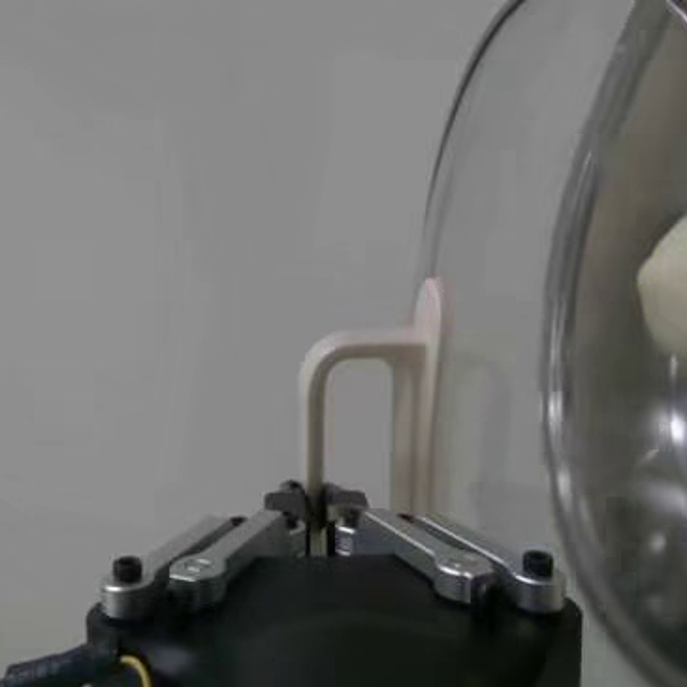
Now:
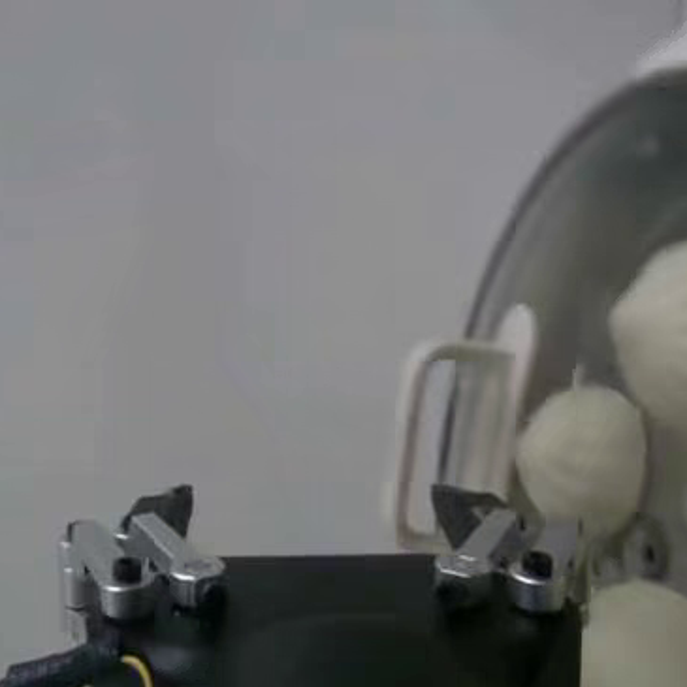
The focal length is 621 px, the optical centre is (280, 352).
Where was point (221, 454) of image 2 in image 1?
[301, 346]
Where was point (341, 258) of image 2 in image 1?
[424, 135]
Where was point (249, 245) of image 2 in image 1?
[325, 125]
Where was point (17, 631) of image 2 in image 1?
[104, 526]
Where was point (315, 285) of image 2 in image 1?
[396, 165]
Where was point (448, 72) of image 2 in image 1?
out of view
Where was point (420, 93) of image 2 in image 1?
out of view
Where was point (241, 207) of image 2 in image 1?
[316, 85]
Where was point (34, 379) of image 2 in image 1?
[111, 273]
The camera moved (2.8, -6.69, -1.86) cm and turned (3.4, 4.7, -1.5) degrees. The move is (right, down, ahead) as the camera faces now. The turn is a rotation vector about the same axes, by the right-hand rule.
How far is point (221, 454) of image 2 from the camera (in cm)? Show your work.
Same point in image 1: (301, 346)
Lens distortion: small
With the camera's turn undone = (301, 346) rotated by (-3.4, -4.7, 1.5) degrees = (250, 383)
Disparity in y = 383 - 454 = -71 px
Pixels from centre = 383 - 352 = 31 px
Depth = (focal length · move down - pixels from centre · move ahead) / disparity = (621 · (-6.69) - 31 · (-1.86)) / (-71) = (-4154.49 - (-57.66)) / (-71) = -4096.83 / (-71) = 57.7 cm
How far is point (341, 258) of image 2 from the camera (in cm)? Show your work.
Same point in image 1: (424, 135)
Lens distortion: small
With the camera's turn undone = (424, 135) rotated by (-3.4, -4.7, 1.5) degrees = (374, 182)
Disparity in y = 182 - 258 = -76 px
Pixels from centre = 182 - 352 = -170 px
Depth = (focal length · move down - pixels from centre · move ahead) / disparity = (621 · (-6.69) - (-170) · (-1.86)) / (-76) = (-4154.49 - 316.2) / (-76) = -4470.69 / (-76) = 58.8 cm
